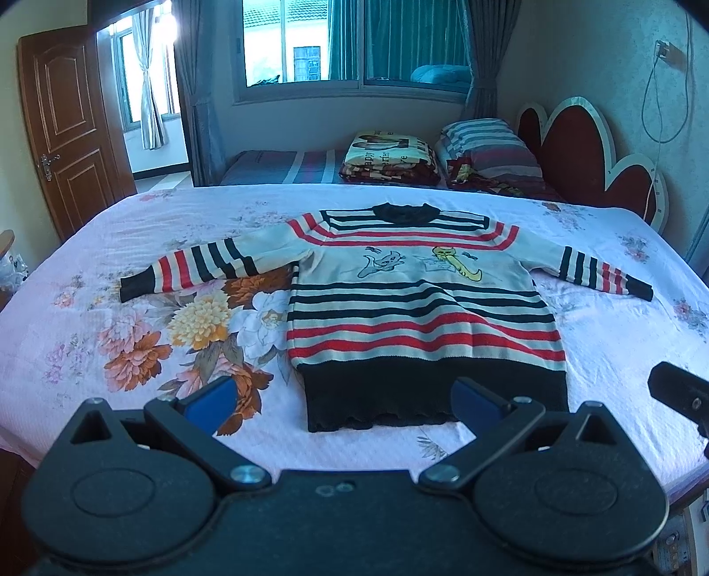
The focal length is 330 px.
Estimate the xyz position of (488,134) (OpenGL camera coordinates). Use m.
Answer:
(0.820, 0.964, -1.604)

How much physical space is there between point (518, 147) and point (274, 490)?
1.927 m

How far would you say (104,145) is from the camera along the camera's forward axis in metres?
1.915

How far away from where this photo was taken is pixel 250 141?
82.32 inches

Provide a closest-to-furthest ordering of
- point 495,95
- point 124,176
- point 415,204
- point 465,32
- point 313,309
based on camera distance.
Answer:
point 313,309 → point 415,204 → point 465,32 → point 495,95 → point 124,176

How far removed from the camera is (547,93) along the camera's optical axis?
1.565 metres

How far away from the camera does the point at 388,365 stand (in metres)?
0.418

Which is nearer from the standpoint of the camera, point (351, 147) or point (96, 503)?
point (96, 503)

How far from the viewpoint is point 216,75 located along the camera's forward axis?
5.745ft

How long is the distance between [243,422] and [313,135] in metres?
2.150

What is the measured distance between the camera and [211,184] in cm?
208.7

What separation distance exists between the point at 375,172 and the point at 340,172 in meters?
0.182

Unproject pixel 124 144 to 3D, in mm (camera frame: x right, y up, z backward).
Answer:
(-1928, 1365, -2152)

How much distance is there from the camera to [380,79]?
1935 millimetres

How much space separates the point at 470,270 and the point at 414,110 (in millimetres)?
1869

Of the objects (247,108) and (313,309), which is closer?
(313,309)

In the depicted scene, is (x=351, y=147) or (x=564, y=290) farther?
(x=351, y=147)

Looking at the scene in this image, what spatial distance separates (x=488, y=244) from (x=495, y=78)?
6.183ft

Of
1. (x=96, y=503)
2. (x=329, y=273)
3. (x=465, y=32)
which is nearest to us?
(x=96, y=503)

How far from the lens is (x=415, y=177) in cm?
158.8

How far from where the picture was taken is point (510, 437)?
0.240 feet

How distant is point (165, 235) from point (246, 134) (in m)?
1.729

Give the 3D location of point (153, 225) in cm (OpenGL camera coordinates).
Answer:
(-50.0, 19.7, -73.9)
